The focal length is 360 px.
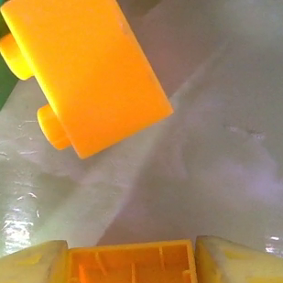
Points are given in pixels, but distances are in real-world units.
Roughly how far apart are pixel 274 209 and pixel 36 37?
74mm

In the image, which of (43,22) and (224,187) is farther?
(224,187)

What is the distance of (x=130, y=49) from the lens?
0.061 m

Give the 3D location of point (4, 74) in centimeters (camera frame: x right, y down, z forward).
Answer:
(-3.2, -1.6, 8.2)

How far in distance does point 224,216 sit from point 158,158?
0.078 ft

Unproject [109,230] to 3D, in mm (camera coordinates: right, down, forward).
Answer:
(-9, 24, 100)

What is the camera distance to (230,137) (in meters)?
0.095

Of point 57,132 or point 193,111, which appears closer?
point 57,132

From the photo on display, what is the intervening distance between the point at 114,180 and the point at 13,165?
0.094 ft

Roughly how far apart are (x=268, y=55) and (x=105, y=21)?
0.049 m

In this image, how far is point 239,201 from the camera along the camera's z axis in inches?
3.84

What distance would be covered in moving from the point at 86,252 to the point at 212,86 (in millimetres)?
52

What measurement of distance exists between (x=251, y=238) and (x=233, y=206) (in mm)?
10

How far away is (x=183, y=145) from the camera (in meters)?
0.096

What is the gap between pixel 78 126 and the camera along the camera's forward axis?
0.063 m

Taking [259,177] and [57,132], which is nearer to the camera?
[57,132]

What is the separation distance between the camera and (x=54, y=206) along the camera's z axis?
100mm

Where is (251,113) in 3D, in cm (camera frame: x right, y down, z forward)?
(2.8, -0.7, 9.4)

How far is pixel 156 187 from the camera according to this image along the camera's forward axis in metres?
0.098

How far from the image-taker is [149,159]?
96 millimetres

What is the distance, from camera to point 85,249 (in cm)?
9.0
